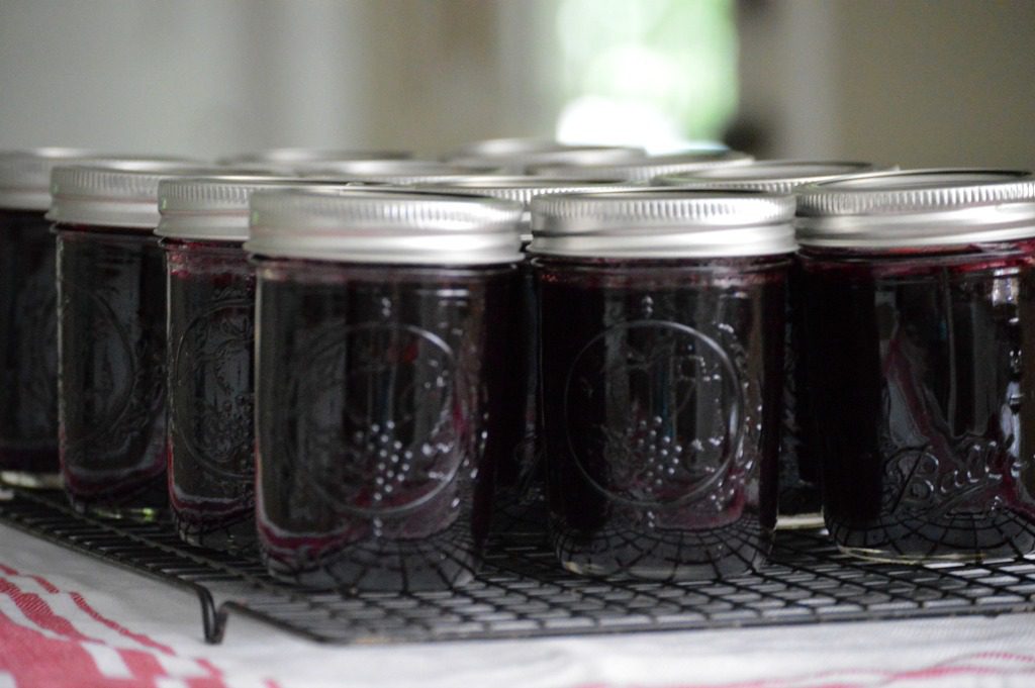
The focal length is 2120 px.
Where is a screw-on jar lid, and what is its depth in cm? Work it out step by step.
Location: (385, 226)
Endpoints: (253, 222), (518, 232)
Apparent span = √((518 − 253)² + (232 − 222)²) = 265 px
Actual span ≈ 6.9 cm
Depth = focal length × actual span / apparent span = 2120 × 6.9 / 265 = 55.2 cm
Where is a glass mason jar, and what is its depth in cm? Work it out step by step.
Location: (382, 383)
Endpoints: (370, 588), (391, 194)
Apparent span = √((391 − 370)² + (588 − 194)²) = 395 px
Actual span ≈ 10.3 cm
Depth = focal length × actual span / apparent span = 2120 × 10.3 / 395 = 55.3 cm
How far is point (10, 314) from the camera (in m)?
0.73
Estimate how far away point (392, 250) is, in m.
0.55
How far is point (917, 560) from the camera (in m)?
0.59
